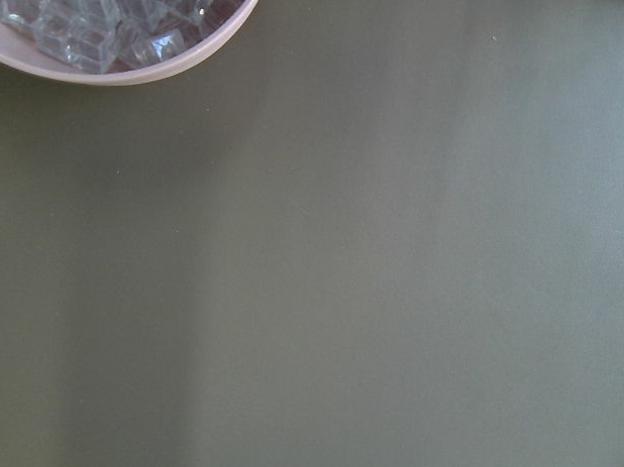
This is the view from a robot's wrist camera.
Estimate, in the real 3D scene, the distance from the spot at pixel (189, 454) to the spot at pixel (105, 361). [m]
0.090 m
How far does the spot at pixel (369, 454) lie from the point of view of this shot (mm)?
350 mm
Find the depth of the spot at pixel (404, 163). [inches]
13.3 in
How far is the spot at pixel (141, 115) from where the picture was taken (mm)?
323 mm
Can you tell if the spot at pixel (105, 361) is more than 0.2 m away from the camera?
Yes
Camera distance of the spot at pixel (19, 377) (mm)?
326 mm
